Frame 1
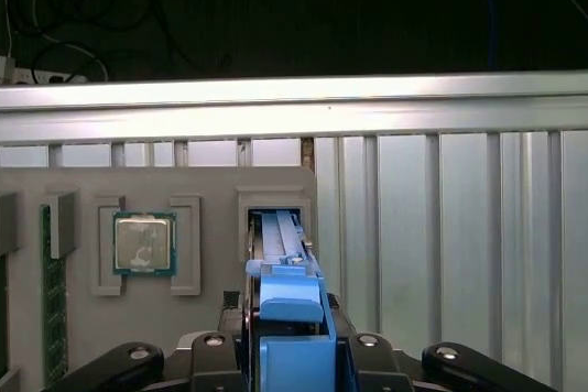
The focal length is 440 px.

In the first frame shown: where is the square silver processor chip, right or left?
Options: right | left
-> left
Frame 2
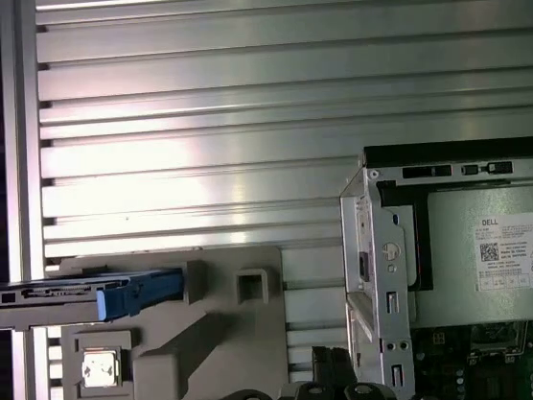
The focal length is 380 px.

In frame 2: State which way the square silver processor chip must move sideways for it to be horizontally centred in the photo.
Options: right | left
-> right
